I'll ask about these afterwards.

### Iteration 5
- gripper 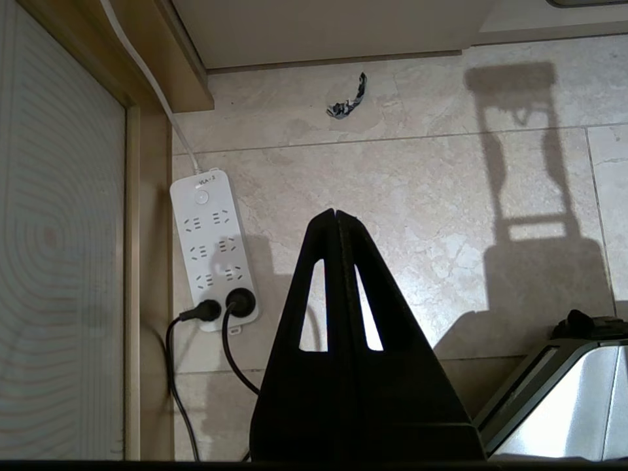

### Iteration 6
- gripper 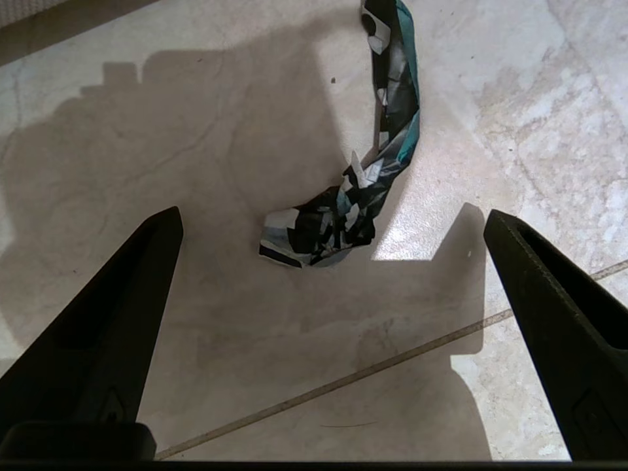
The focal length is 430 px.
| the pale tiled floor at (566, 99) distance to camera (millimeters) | 121 |
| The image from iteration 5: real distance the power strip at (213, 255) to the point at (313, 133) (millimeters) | 233 |
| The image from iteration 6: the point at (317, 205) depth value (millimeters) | 118 |
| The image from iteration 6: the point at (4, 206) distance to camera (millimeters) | 120 |
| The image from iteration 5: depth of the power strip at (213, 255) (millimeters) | 581 |
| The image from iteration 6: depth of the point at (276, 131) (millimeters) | 122 |
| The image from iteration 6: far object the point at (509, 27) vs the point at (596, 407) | point at (509, 27) |
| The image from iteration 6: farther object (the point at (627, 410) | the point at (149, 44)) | point at (149, 44) |
